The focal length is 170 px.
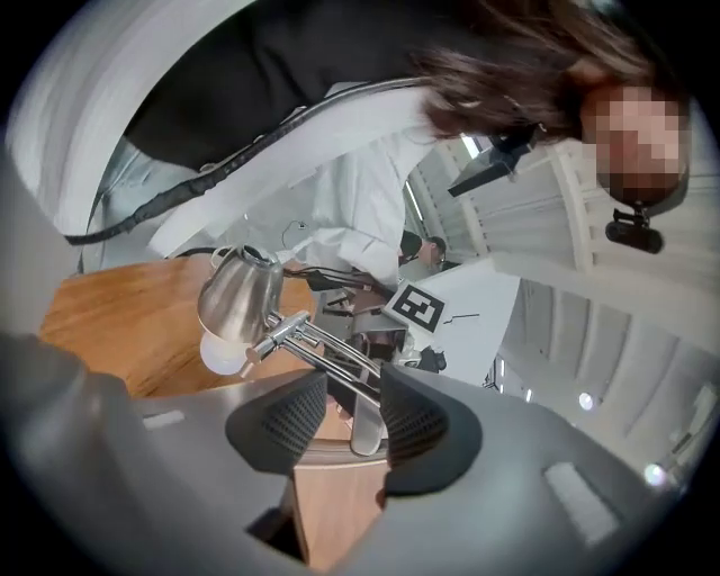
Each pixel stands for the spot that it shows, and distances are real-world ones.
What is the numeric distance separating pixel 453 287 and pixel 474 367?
7.982ft

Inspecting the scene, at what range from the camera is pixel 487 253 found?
268.8 centimetres

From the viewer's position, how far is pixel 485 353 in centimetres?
328.3

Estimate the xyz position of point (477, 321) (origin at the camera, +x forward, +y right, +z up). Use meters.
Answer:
(2.824, 2.290, -0.725)

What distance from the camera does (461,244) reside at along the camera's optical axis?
3.653 m

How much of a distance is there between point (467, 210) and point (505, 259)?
114.9 cm

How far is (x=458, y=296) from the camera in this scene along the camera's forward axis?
2691 millimetres

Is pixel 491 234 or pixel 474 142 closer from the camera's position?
pixel 474 142

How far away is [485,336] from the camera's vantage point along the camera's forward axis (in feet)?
10.197

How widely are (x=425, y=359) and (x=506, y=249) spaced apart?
2193 mm

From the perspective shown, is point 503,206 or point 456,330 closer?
point 503,206

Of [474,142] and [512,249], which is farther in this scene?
[512,249]

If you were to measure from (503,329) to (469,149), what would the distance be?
12.013 ft

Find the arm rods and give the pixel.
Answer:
(352, 356)

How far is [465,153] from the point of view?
2111mm

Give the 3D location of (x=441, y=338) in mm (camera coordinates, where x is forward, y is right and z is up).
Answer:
(3058, 1643, -1076)

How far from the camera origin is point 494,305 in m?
2.824

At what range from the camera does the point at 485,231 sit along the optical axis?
8.422 ft
